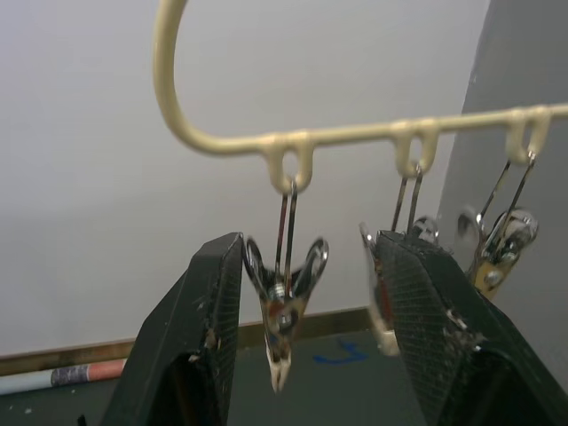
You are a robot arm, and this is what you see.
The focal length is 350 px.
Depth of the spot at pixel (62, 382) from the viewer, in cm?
Close to 93.4 cm.

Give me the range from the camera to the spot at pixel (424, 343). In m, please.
Approximately 0.072 m.

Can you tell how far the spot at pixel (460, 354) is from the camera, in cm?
Maybe 6.0 cm.

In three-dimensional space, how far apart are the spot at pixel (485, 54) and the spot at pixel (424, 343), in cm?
The distance is about 92.6 cm.

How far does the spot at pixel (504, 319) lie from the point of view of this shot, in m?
I'd say 0.063 m.

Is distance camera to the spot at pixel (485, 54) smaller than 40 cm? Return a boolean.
false

